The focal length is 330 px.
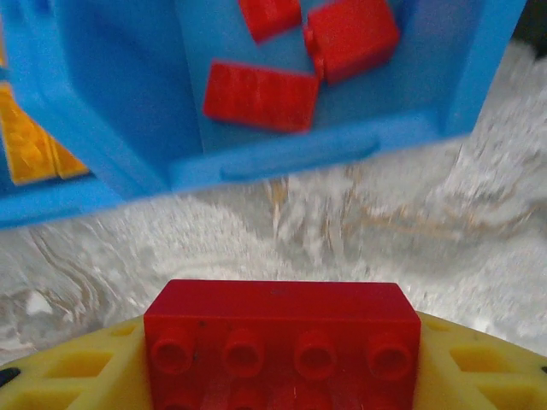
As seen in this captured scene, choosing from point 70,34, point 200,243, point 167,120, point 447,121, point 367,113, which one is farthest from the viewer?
point 200,243

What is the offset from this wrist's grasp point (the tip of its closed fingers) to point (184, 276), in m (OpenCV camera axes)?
(-0.062, 0.013, 0.133)

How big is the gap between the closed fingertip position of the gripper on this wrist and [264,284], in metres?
0.017

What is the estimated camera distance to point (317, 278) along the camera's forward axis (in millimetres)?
211

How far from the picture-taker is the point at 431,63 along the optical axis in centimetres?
14.0

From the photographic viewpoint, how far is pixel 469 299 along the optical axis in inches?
7.74

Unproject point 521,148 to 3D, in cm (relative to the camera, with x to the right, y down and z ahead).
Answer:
(14.1, -3.3, 18.8)

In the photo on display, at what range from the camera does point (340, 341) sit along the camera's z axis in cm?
7.2

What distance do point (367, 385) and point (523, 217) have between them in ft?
0.563

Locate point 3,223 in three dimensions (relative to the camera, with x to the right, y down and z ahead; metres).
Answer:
(-0.158, 0.011, 0.193)

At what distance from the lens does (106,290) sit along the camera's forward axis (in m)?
0.236

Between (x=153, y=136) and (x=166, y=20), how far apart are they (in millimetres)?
88

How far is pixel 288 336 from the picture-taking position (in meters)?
0.072

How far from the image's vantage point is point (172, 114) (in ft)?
0.589

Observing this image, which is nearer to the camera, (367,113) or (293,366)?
(293,366)

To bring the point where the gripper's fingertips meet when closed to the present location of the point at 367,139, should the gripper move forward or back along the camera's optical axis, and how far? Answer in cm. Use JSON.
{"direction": "forward", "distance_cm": 5.5}

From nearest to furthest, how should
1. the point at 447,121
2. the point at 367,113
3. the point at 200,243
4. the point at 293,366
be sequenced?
1. the point at 293,366
2. the point at 447,121
3. the point at 367,113
4. the point at 200,243

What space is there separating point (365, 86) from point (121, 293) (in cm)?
21.2

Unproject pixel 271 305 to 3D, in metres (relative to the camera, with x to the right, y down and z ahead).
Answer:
(-0.001, 0.023, 0.077)

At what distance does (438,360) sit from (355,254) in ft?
0.463

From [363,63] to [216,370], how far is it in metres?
0.165

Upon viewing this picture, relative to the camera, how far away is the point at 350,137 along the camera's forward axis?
0.491ft

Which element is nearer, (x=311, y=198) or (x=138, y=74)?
(x=138, y=74)

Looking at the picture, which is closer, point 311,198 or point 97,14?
point 97,14

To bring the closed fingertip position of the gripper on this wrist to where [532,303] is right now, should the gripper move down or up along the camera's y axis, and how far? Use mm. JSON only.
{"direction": "down", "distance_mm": 21}

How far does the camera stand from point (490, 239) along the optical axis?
19.3cm

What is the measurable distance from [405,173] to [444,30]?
0.089 meters
